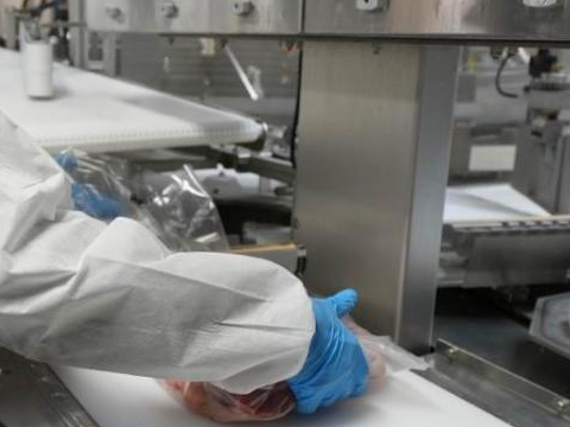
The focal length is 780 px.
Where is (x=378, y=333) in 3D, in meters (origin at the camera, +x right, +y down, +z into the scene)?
(0.13, 0.18, 1.17)

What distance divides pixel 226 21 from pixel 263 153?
58cm

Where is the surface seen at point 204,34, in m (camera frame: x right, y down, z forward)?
(-0.15, -0.32, 1.39)

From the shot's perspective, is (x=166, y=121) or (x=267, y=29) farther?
(x=166, y=121)

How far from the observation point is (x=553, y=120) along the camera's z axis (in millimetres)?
1944

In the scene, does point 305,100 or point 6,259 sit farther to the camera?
point 305,100

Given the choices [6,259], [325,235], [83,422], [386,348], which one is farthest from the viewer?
[325,235]

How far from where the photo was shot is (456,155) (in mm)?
2322

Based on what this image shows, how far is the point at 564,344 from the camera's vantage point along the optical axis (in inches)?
43.0

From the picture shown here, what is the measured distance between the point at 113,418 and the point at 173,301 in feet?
0.61

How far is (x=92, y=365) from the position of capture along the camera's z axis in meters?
0.74

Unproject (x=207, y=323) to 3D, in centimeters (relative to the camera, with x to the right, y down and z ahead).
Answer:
(-8, 11, 76)

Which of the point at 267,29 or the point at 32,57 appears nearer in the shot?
the point at 267,29

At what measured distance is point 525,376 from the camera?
3.78ft

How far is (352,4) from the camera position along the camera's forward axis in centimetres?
104

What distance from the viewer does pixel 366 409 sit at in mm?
886

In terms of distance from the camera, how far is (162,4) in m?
1.49

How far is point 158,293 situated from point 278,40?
0.66 m

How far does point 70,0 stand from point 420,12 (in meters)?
2.48

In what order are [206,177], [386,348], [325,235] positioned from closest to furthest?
[386,348] < [325,235] < [206,177]

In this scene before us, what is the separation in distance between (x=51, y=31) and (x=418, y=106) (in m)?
2.35

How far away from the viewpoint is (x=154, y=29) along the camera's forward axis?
5.03 ft

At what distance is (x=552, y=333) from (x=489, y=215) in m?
0.49
